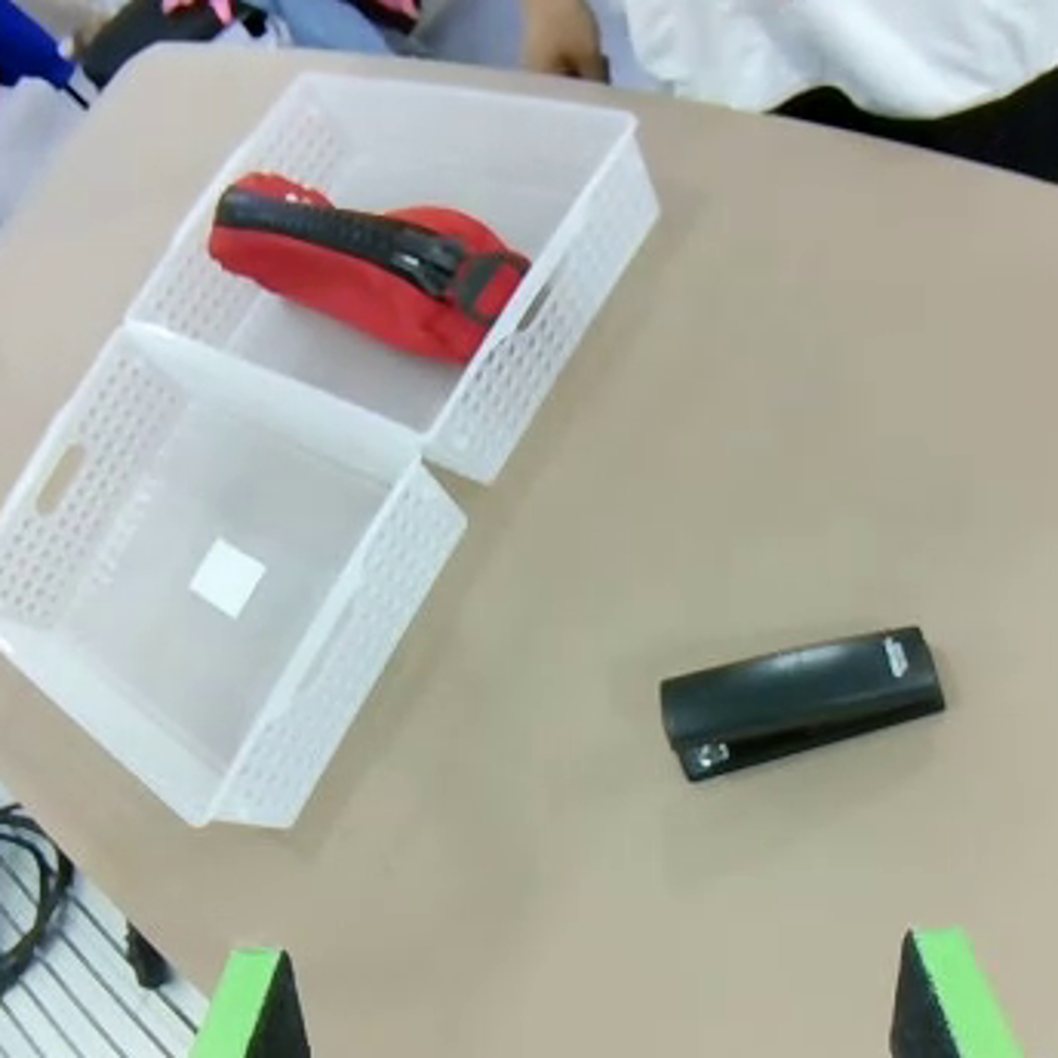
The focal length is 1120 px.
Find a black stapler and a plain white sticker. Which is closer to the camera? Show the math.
Black stapler: at (748, 711), depth ≈ 45.4 cm
Plain white sticker: at (229, 573), depth ≈ 65.0 cm
Comparison: 45.4 < 65.0
Answer: black stapler
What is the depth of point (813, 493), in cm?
52.0
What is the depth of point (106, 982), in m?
0.770
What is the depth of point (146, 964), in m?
0.742
